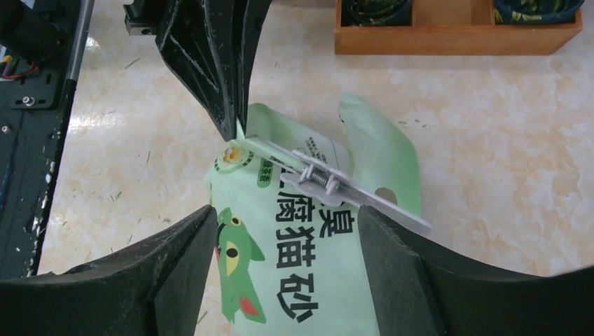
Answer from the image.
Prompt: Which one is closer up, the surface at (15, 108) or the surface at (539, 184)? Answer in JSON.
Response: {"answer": "surface at (539, 184)"}

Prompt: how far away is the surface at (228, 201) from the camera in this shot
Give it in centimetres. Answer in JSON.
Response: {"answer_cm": 25.2}

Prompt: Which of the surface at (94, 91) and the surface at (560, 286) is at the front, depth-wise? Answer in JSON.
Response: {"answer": "surface at (560, 286)"}

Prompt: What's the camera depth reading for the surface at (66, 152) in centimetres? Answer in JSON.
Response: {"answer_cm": 41.0}

